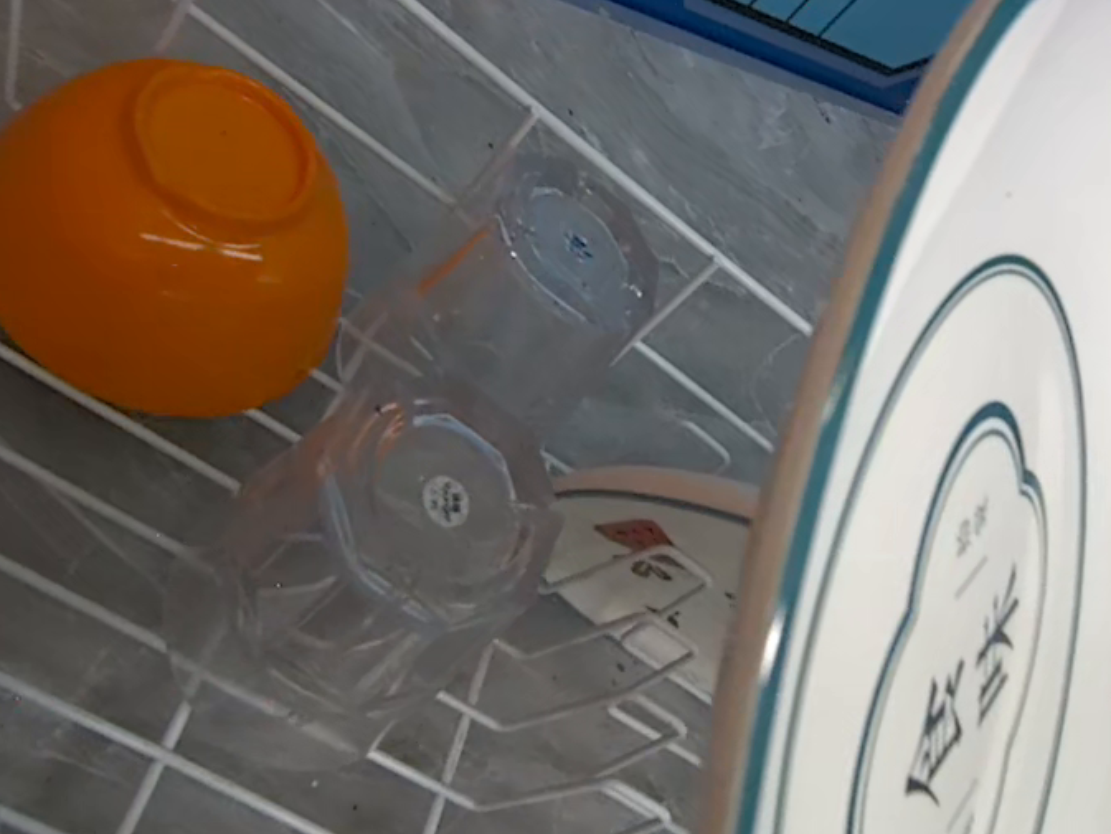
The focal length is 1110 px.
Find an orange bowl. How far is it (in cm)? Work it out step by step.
Pixel: (149, 217)
Edges: (154, 60), (154, 413)
Span in pixels = 413 - 60 = 353 px
True span ≈ 9.8 cm
Depth = focal length · true span / span in pixels = 1110 · 9.8 / 353 = 30.8 cm
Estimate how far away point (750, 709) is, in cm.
7.7
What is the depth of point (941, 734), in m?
0.15
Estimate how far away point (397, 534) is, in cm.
27.5
